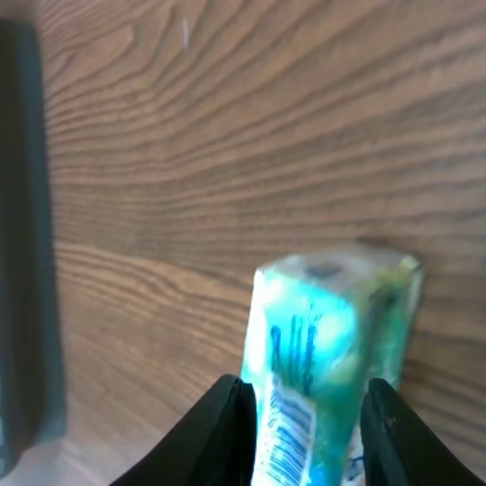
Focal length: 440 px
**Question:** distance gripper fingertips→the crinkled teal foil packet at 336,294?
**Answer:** Around 24 mm

